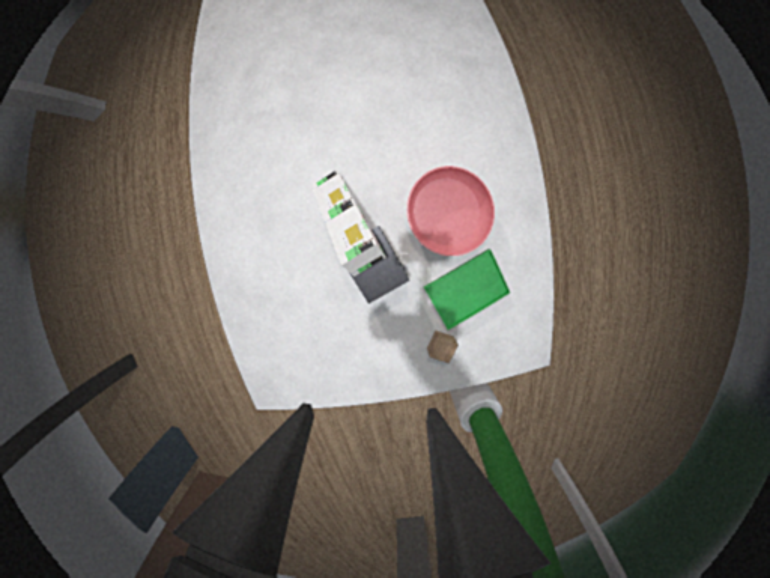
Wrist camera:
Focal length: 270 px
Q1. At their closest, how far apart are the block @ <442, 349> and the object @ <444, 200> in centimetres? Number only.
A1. 13.0

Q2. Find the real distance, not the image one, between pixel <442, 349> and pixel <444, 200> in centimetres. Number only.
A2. 23.7

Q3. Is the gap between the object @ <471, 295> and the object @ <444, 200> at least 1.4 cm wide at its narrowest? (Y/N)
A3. Y

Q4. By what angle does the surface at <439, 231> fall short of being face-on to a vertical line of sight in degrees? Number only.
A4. 0

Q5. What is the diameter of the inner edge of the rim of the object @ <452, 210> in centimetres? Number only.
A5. 12.9

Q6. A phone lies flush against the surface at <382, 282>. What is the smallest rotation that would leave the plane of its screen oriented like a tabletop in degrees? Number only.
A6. 0

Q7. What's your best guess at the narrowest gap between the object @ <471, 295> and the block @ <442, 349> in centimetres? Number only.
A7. 0.9

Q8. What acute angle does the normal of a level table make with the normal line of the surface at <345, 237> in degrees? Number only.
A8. 39

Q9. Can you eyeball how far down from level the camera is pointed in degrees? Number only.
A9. 76

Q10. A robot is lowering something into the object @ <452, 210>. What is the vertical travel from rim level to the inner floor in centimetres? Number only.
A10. 3.3

